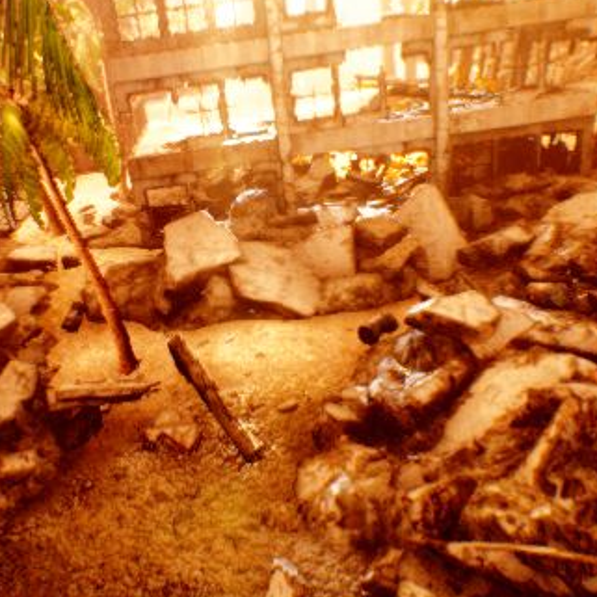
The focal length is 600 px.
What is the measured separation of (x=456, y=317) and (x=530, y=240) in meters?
5.57

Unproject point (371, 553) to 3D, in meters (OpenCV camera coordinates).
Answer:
(0.99, 3.72, 9.50)

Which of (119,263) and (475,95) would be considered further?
(475,95)

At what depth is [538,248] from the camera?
649 inches

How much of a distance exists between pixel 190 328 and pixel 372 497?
7.79 meters

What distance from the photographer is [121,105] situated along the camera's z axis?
56.4ft

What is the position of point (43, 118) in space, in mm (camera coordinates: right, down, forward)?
(-5460, -3875, 11803)

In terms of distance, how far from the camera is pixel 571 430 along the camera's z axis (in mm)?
9073

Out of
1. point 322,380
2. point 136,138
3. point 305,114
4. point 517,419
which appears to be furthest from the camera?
point 305,114

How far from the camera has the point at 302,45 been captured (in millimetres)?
17358

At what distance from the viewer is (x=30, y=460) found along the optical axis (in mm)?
11851

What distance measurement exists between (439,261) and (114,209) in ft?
49.9

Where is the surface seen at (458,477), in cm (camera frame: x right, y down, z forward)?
(209, 236, 871)

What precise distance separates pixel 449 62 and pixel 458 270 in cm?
702

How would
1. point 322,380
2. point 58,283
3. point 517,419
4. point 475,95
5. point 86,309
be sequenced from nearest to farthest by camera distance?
1. point 517,419
2. point 322,380
3. point 86,309
4. point 58,283
5. point 475,95

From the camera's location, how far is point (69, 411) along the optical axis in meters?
13.8

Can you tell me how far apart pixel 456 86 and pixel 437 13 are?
10.4 m

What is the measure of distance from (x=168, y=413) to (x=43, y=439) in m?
2.77

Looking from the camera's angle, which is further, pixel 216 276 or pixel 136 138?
pixel 136 138

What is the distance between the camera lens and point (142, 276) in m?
18.1

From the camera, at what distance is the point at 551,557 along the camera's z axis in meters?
7.27

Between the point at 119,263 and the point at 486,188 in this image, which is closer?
the point at 119,263

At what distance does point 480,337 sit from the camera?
12.4 metres
